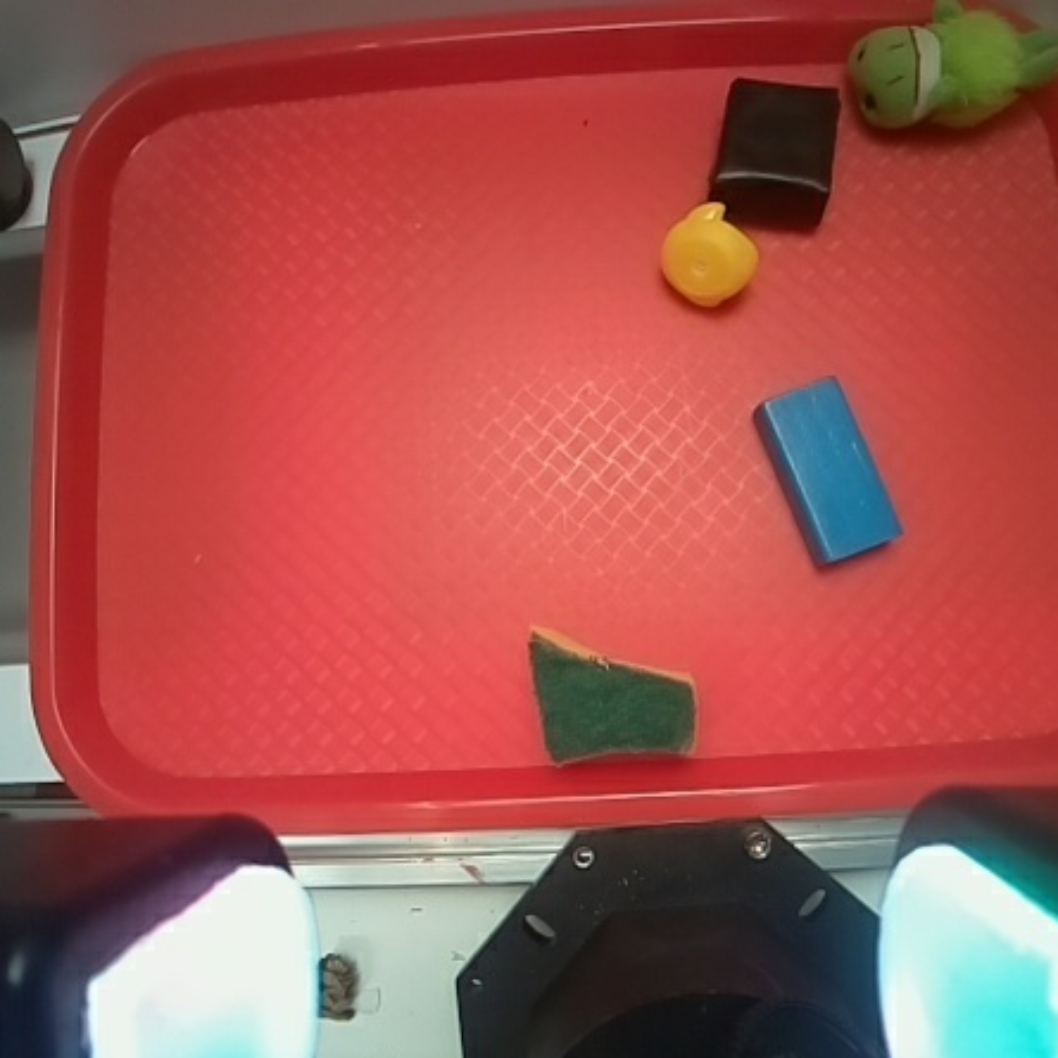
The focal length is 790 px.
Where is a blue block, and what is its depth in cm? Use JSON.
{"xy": [823, 471], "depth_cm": 27.0}
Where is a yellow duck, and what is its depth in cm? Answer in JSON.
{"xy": [707, 257], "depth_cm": 27.6}
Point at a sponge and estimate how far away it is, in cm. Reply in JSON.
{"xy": [612, 704], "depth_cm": 26.3}
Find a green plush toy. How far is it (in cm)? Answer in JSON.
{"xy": [952, 67], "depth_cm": 26.5}
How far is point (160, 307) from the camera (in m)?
0.31
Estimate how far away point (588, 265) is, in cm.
29.8
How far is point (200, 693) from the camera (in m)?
0.29
